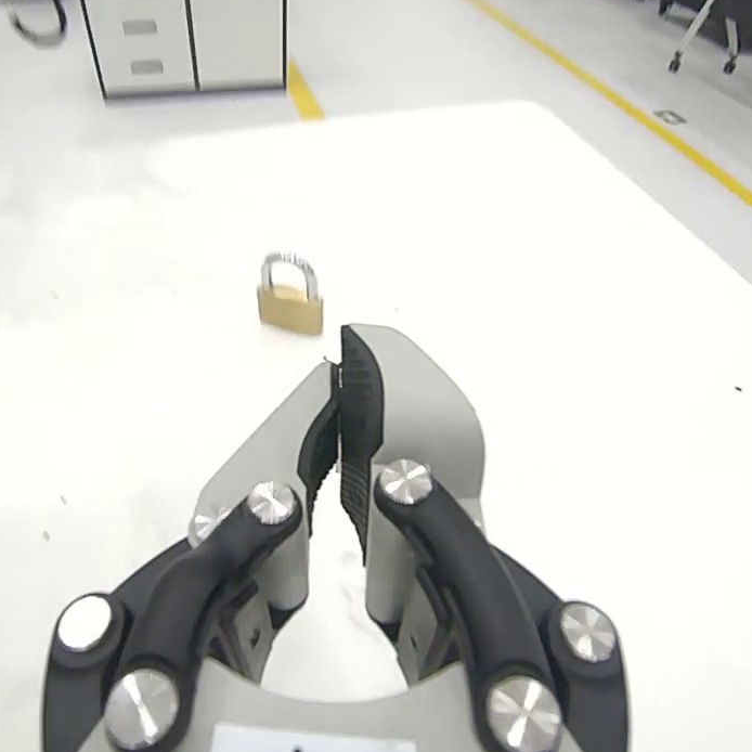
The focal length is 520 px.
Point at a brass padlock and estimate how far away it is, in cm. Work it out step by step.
Position in the image: (290, 308)
Endpoints: (258, 293), (316, 293)
Size in the image = 316 - 258 = 58 px
True size ≈ 3.9 cm
Distance = focal length * true size / size in the image = 520 * 3.9 / 58 = 35.0 cm
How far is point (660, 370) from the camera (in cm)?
33.7
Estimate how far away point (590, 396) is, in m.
0.32
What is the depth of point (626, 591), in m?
0.25
